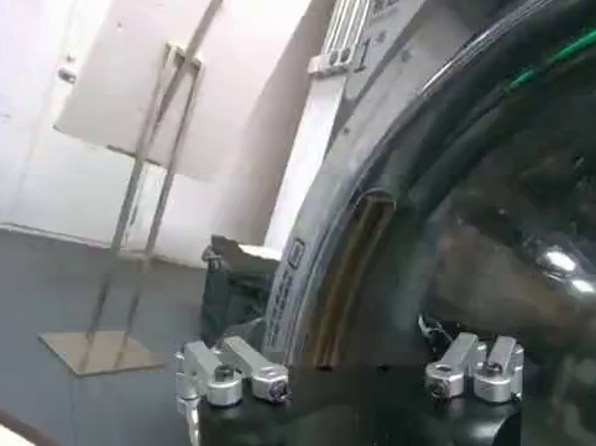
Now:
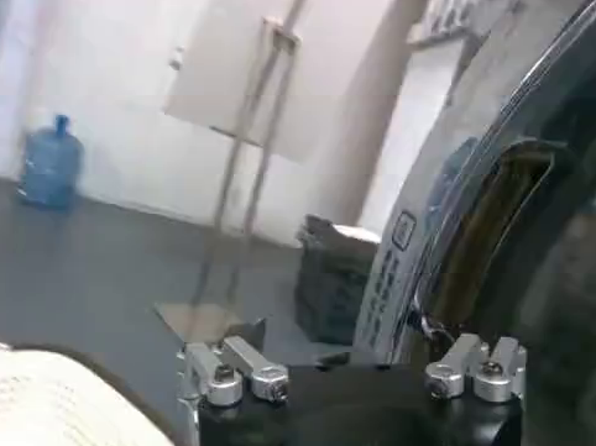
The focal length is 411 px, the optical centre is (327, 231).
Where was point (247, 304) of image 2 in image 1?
[149, 328]
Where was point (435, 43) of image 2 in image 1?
[334, 75]
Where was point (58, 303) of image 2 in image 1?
out of view
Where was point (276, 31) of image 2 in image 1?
[179, 55]
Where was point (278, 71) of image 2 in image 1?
[182, 93]
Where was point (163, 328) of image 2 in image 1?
[54, 359]
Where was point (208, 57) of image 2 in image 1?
[107, 76]
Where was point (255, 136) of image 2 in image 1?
[157, 156]
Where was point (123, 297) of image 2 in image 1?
[2, 328]
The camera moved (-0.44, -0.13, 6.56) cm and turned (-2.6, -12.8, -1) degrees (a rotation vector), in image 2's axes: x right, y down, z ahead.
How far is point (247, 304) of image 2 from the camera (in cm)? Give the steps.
Match in image 1: (149, 328)
Lens distortion: small
Without the rotation = (149, 328) rotated by (2.6, 12.8, 1) degrees = (250, 301)
Parallax in x = 250 − 247 = 3 px, too small to triangulate
Depth ≈ 184.0 cm
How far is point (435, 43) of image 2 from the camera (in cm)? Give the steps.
Match in image 1: (334, 75)
Lens distortion: small
Without the rotation = (334, 75) rotated by (2.6, 12.8, 1) degrees = (432, 49)
Parallax in y = 49 − 43 = 6 px, too small to triangulate
Depth ≈ 173.7 cm
